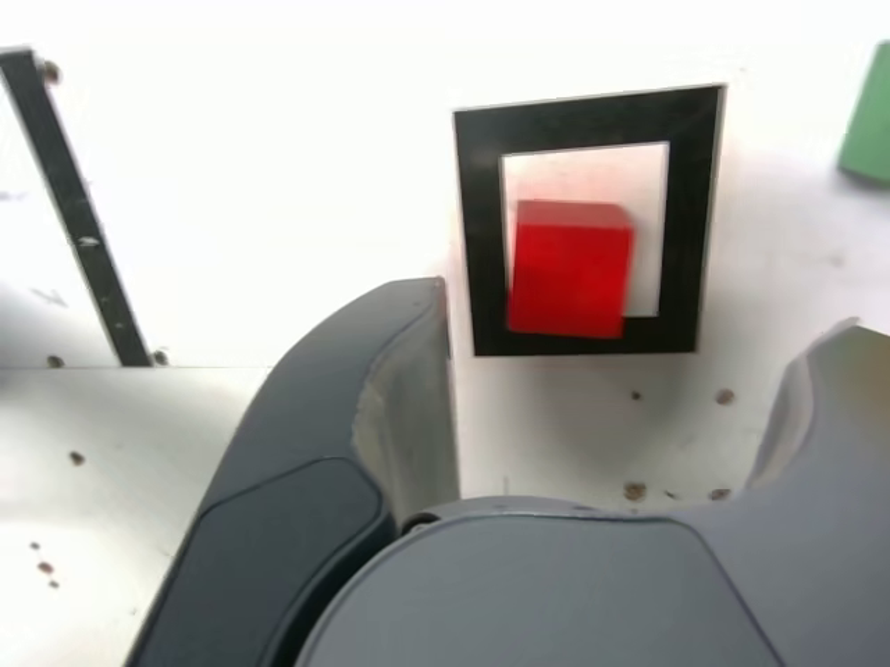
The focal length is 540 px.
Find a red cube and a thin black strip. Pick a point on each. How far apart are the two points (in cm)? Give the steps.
Red cube: pixel (573, 243), depth: about 18.1 cm
Thin black strip: pixel (32, 103), depth: about 23.2 cm
Gap in the image plane: about 23.1 cm
Depth gap = 23.2 - 18.1 = 5.1 cm
Total distance = sqrt(gap in the image plane^2 + depth gap^2) = sqrt(23.1^2 + 5.1^2) = 23.7 cm
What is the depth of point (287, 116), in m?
0.22
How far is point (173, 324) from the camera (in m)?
0.27
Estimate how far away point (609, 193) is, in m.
0.21
